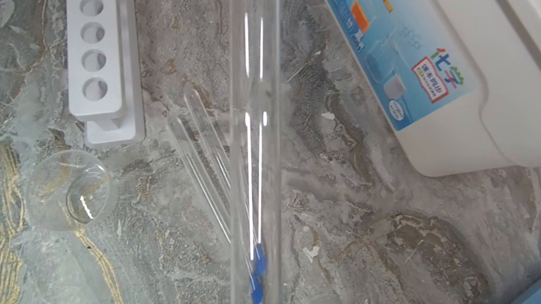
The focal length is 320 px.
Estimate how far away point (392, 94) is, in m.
0.277
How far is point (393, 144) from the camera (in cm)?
30.6
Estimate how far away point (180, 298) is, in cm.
25.1
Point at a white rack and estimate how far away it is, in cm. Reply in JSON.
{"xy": [92, 27], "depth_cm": 24.8}
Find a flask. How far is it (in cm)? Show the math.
Pixel: (72, 189)
Edges: (50, 155), (84, 227)
Apparent size = √((84 − 50)² + (227 − 155)²) = 80 px
Physical size ≈ 6.3 cm
Depth = focal length × physical size / apparent size = 320 × 6.3 / 80 = 25.2 cm
